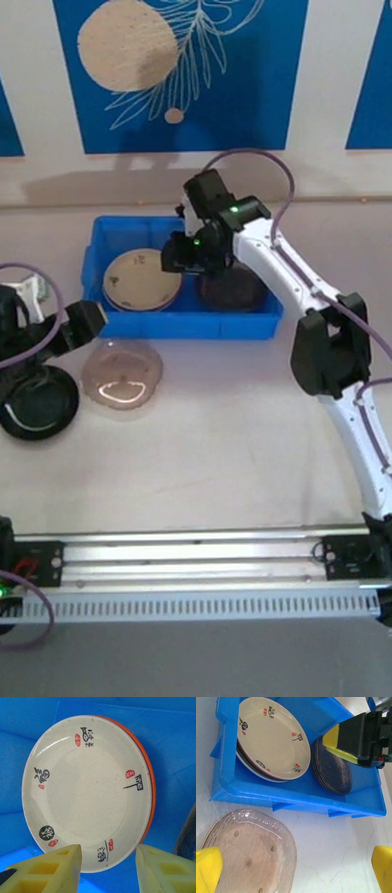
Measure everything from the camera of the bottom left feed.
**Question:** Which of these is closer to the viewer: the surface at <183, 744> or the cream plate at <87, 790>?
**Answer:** The surface at <183, 744>.

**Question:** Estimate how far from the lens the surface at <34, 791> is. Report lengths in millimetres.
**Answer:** ~196 millimetres.

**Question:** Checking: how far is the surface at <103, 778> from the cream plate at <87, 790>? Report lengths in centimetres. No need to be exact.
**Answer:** ~2 centimetres.

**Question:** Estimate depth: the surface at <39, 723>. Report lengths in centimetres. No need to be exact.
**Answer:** ~19 centimetres.

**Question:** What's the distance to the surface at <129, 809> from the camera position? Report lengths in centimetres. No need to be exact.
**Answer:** ~14 centimetres.

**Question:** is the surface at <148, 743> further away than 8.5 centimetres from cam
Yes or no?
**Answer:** Yes.

